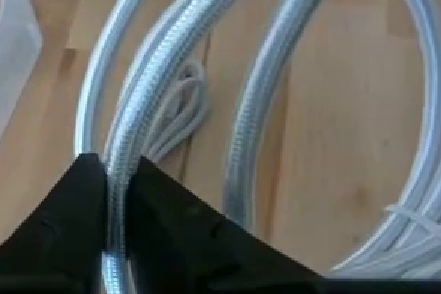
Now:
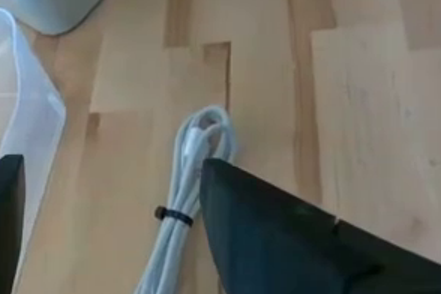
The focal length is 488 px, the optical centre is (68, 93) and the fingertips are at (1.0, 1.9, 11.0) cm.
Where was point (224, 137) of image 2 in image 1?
[197, 91]
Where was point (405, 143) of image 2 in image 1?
[365, 123]
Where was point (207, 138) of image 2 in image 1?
[181, 90]
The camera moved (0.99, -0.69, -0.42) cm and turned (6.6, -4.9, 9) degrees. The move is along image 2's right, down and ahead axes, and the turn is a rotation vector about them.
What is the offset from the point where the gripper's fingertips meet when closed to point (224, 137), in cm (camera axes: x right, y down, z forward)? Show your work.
In image 1: (197, 91)
Lens distortion: small
Without the rotation = (197, 91) rotated by (-6.6, 4.9, -9) degrees = (246, 124)
Shift in x = 246 - 224 = 22 px
Pixels from centre = 246 - 68 = 178 px
Depth = (focal length * move right - pixels from centre * move ahead) / shift = (488 * 0.99 - 178 * (-0.42)) / 22 = (483.12 - (-74.76)) / 22 = 557.88 / 22 = 25.4 cm
Right of the camera = (x - centre x) * depth / focal length = (224 - 68) * 25.4 / 488 = 8.1 cm
Down from the camera = (y - centre y) * depth / focal length = (137 - 93) * 25.4 / 488 = 2.3 cm
From the fingertips = (right, down, depth) - fingertips = (8.1, 2.3, 25.4) - (1.0, 1.9, 11.0) = (7.1, 0.4, 14.4) cm
Would closing now pinch that exact spot? no
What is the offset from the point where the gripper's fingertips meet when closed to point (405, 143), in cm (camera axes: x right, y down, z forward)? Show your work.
In image 1: (365, 123)
Lens distortion: small
Without the rotation = (365, 123) rotated by (-6.6, 4.9, -9) degrees = (434, 130)
Shift in x = 434 - 405 = 29 px
Pixels from centre = 434 - 68 = 366 px
Depth = (focal length * move right - pixels from centre * move ahead) / shift = (488 * 0.99 - 366 * (-0.42)) / 29 = (483.12 - (-153.72)) / 29 = 636.84 / 29 = 22.0 cm
Right of the camera ≈ 15.4 cm
Down from the camera ≈ 2.3 cm
From the fingertips = (right, down, depth) - fingertips = (15.4, 2.3, 22.0) - (1.0, 1.9, 11.0) = (14.4, 0.4, 11.0) cm
Would closing now pinch that exact spot? no
